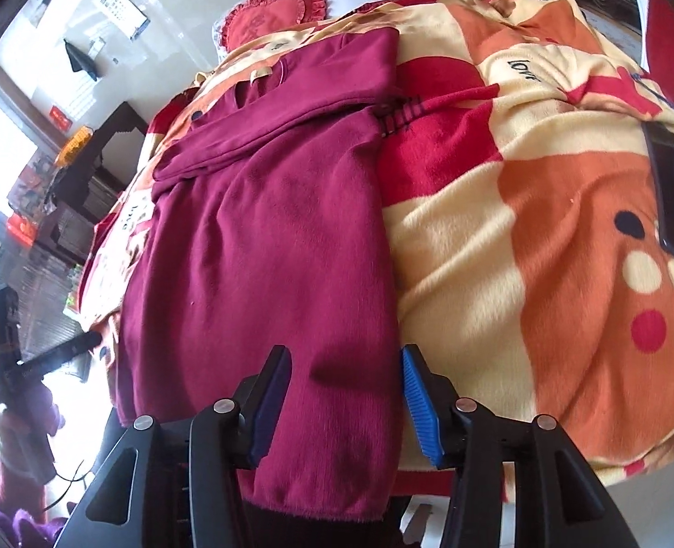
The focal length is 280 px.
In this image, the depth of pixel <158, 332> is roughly 207 mm.
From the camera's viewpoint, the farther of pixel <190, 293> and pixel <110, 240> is pixel <110, 240>.
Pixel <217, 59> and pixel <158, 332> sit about 1618 mm from each other.
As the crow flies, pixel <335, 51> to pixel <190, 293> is 346 mm.
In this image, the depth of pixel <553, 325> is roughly 112 mm.
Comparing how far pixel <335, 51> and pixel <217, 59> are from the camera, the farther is pixel <217, 59>.
